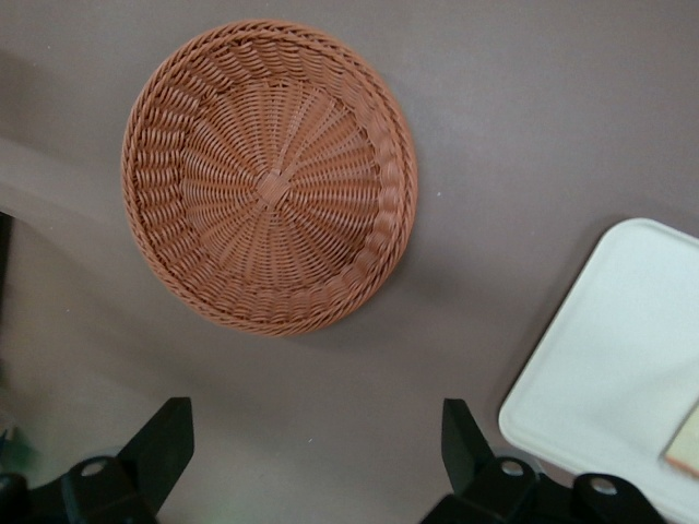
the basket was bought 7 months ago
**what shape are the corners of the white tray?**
rounded

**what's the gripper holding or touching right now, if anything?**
nothing

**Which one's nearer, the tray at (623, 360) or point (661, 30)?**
Point (661, 30)

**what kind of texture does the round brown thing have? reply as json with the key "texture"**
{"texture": "woven"}

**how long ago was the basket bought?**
the basket was bought 7 months ago.

